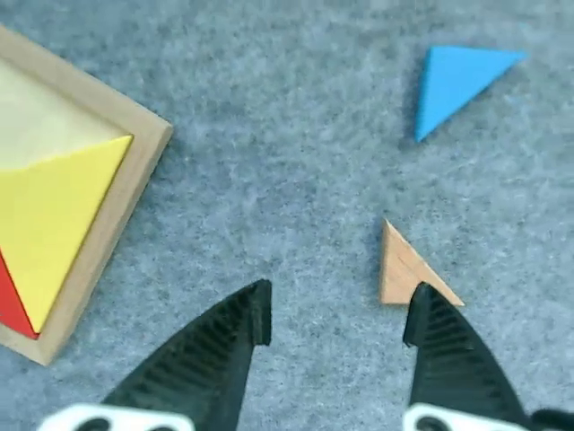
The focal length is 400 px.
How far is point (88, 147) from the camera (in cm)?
16.1
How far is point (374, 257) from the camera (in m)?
0.173
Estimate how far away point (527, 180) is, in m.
0.164
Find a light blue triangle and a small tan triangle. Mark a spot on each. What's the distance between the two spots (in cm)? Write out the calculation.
Light blue triangle: at (457, 81), depth ≈ 15.0 cm
Small tan triangle: at (404, 269), depth ≈ 16.6 cm
Difference across the image ≈ 7.4 cm
Depth difference = 16.6 - 15.0 = 1.6 cm
Straight-line distance = √(difference across the image² + depth difference²) = √(7.4² + 1.6²) = 7.6 cm
